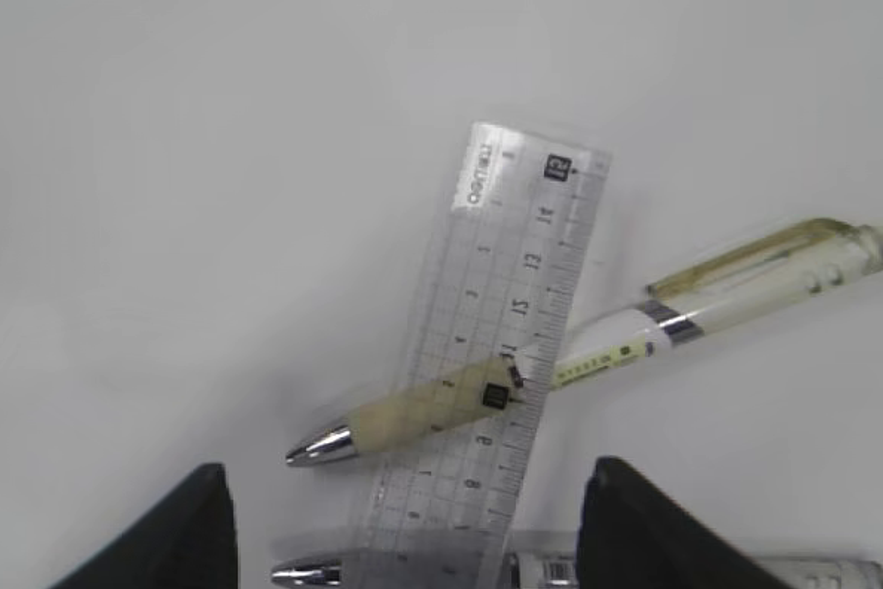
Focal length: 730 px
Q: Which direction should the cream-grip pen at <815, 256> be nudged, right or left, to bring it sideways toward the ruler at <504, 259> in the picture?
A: left
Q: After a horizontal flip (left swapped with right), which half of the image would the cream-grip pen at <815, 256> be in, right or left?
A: left
